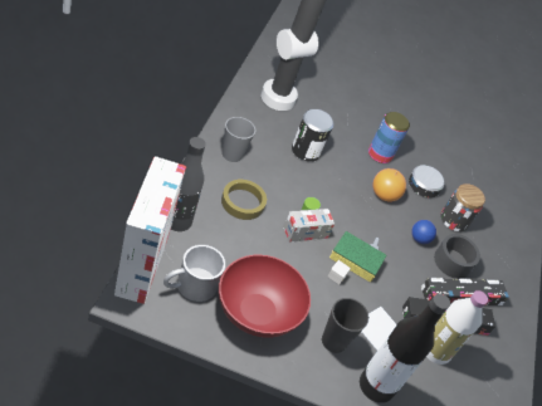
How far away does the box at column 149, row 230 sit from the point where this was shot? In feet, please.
4.1 feet.
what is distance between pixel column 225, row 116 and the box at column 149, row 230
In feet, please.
2.0 feet.
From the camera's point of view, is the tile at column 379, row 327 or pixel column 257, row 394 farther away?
Pixel column 257, row 394.
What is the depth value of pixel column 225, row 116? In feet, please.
5.9 feet.
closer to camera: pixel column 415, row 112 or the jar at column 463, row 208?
The jar at column 463, row 208.
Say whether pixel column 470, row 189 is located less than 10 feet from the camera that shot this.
Yes.
